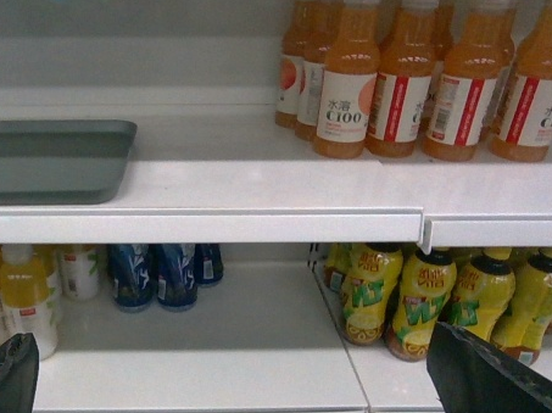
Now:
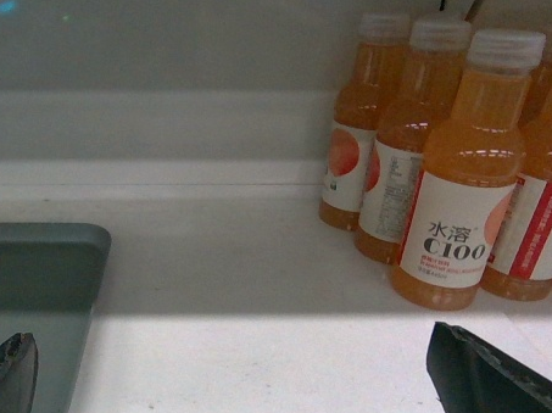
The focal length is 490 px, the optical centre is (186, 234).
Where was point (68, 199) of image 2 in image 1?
[103, 115]
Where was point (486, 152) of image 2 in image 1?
[356, 56]
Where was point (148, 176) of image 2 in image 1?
[157, 98]
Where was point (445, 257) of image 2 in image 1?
[338, 122]
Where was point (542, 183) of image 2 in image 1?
[394, 77]
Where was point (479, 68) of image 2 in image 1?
[350, 6]
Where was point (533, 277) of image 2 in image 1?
[397, 139]
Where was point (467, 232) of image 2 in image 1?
[348, 104]
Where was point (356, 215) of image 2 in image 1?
[296, 115]
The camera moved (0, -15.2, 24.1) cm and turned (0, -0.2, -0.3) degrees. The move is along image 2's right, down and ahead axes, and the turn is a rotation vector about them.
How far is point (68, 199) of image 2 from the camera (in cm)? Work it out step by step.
Match in image 1: (103, 115)
Lens distortion: small
With the camera's turn undone = (103, 115) rotated by (0, 0.2, 0.3) degrees = (105, 115)
Shift in y = 115 - 199 = -84 px
Pixels from centre = 115 - 234 = -119 px
Depth = (focal length * move down - pixels from centre * move ahead) / shift = (490 * (-15.2) - (-119) * 24.1) / (-84) = (-7448 - (-2867.9)) / (-84) = -4580.1 / (-84) = 54.5 cm
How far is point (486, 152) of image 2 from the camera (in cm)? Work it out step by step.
Match in image 1: (356, 56)
Lens distortion: small
With the camera's turn undone = (356, 56) rotated by (0, 0.2, 0.3) degrees = (359, 57)
Shift in x = 359 - 486 = -127 px
Pixels from centre = 359 - 186 = 173 px
Depth = (focal length * move right - pixels from centre * move ahead) / shift = (490 * 0 - 173 * 24.1) / (-127) = (0 - 4169.3) / (-127) = -4169.3 / (-127) = 32.8 cm
